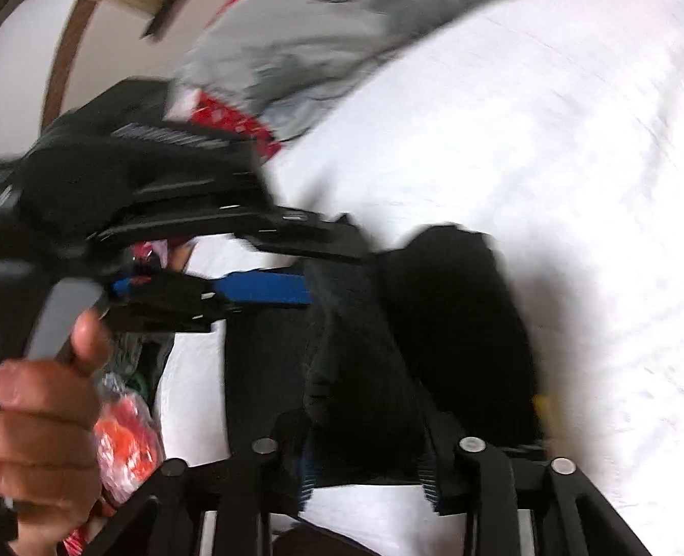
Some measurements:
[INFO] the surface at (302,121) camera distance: 44.9 cm.
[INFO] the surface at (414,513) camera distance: 13.1 cm.
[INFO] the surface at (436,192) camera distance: 19.6 cm.
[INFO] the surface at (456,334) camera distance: 13.3 cm.
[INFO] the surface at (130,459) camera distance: 37.6 cm.
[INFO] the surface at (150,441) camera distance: 40.9 cm.
